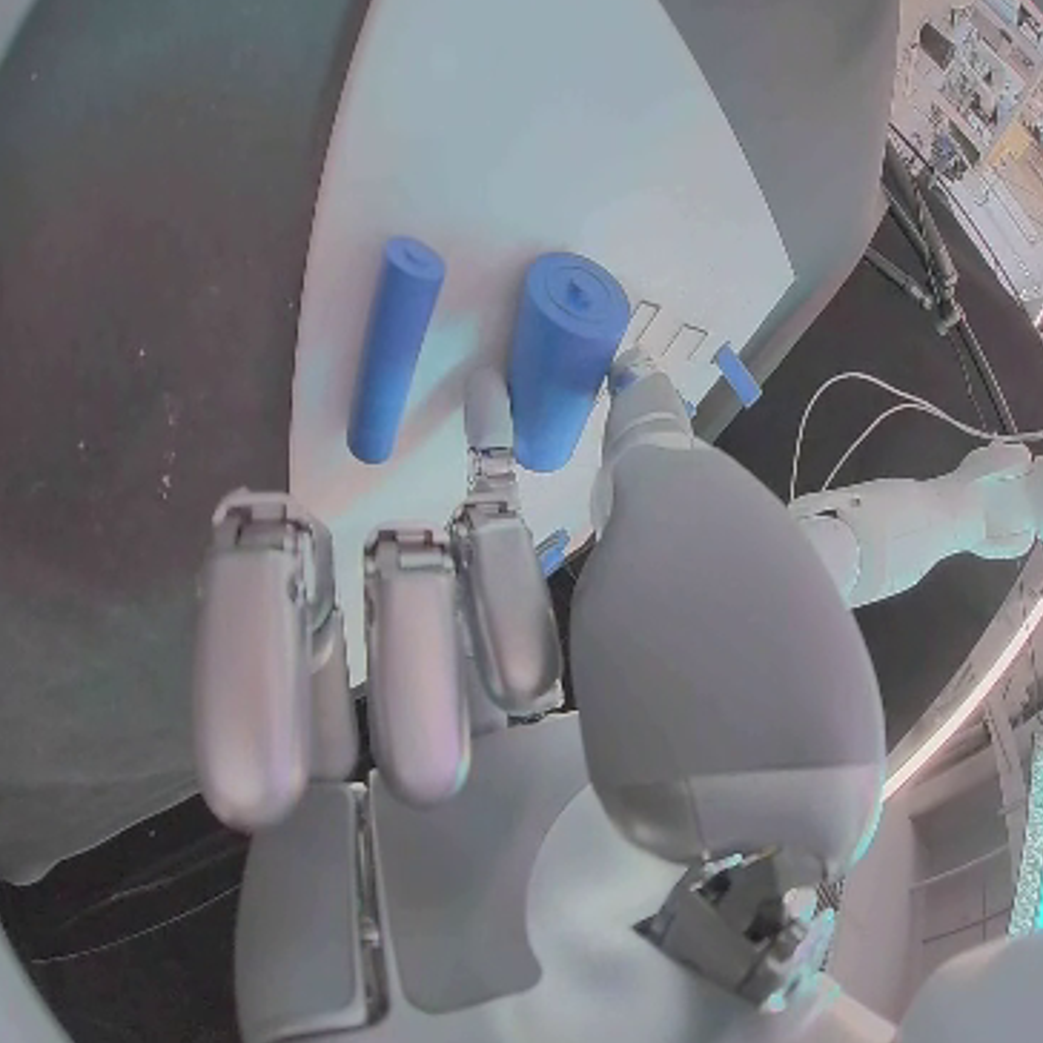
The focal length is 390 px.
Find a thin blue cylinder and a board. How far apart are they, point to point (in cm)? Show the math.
Thin blue cylinder: pixel (393, 348), depth ≈ 7.9 cm
Board: pixel (554, 64), depth ≈ 6.7 cm
Gap across the image ≈ 6.3 cm
Depth gap = 7.9 - 6.7 = 1.2 cm
Total distance = √(gap across the image² + depth gap²) = √(6.3² + 1.2²) = 6.4 cm
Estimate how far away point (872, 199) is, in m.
0.333
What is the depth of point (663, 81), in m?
0.086
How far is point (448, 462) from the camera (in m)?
0.155
